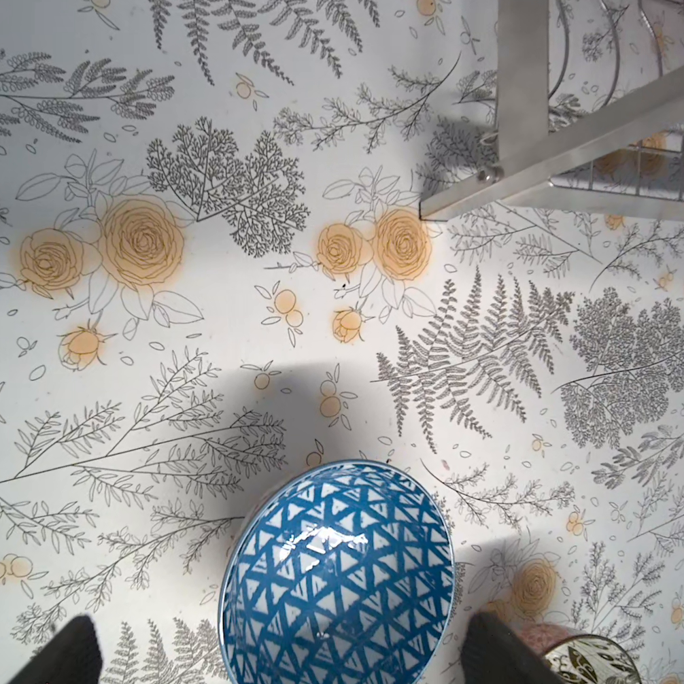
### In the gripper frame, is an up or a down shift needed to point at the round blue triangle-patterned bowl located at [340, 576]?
down

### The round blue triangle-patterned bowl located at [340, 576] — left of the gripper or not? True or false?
false

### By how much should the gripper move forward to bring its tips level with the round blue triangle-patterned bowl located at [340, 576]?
11.8 cm

